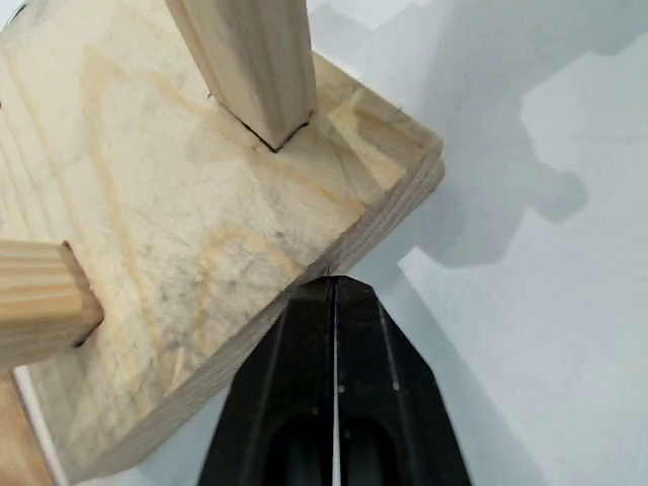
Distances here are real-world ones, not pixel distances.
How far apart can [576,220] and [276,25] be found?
9.6cm

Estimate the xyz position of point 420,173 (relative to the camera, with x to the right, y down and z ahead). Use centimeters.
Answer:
(2.7, -2.7, 9.3)

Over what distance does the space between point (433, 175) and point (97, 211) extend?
0.117m

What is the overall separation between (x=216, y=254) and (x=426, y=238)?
68 mm

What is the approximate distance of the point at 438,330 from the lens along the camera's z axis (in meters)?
0.097

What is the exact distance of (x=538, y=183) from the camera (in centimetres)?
9.5

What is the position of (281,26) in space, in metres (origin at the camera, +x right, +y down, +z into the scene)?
(-0.011, -0.053, 0.068)

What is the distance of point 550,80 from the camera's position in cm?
10.3

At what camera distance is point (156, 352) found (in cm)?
9.0

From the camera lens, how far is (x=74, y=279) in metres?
0.100

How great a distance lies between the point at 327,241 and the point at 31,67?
174 mm

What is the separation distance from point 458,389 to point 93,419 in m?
0.111

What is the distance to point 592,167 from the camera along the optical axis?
0.092 m

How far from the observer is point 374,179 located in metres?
0.087

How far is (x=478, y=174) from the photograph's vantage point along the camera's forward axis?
0.100 m

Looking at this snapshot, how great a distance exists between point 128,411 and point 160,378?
14 millimetres

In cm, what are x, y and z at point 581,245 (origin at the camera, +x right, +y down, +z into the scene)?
(7.3, -0.6, 8.9)

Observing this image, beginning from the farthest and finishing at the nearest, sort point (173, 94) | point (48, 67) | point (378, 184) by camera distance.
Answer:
point (48, 67) > point (173, 94) > point (378, 184)

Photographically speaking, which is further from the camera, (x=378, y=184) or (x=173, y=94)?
(x=173, y=94)

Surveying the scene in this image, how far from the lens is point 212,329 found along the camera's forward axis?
87 millimetres

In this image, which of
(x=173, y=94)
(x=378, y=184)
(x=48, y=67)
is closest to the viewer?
(x=378, y=184)

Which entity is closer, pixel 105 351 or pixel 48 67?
pixel 105 351
